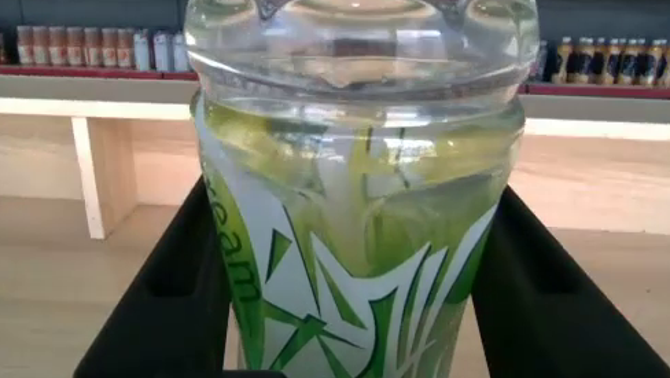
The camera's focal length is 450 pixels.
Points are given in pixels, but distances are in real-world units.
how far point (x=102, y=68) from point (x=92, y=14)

12in

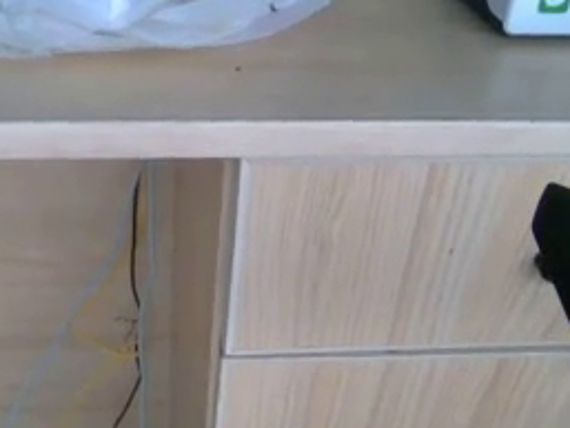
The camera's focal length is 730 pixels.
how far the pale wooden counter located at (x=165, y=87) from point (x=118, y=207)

22in

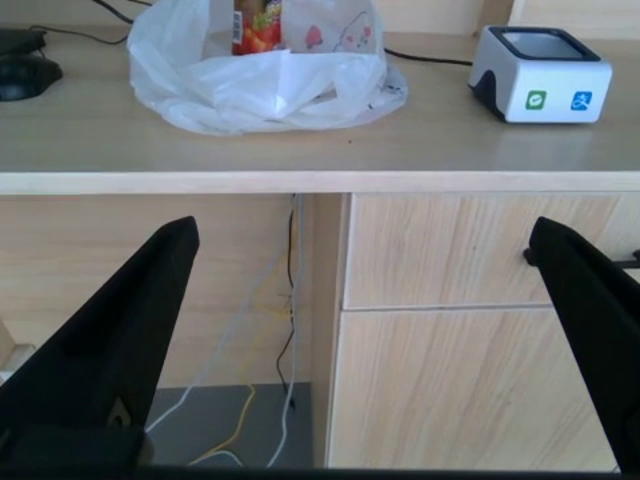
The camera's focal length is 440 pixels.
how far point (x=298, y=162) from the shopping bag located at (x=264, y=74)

3in

